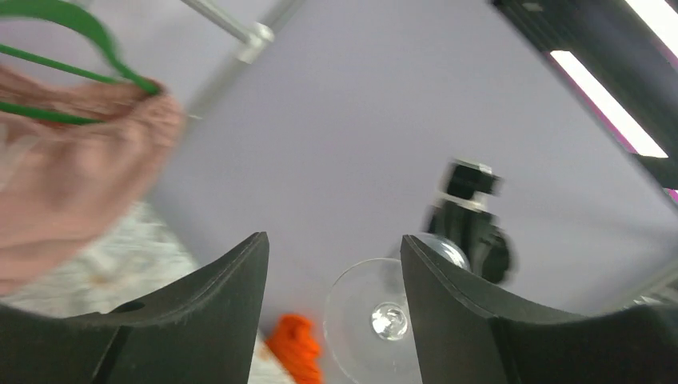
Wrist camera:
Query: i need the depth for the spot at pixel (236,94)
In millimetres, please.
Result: 904 millimetres
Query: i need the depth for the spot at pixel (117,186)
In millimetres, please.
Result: 513 millimetres
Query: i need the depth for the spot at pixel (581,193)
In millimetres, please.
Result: 776 millimetres
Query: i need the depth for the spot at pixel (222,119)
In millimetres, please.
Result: 920 millimetres
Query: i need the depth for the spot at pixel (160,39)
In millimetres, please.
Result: 663 millimetres
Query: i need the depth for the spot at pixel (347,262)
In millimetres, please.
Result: 905 millimetres
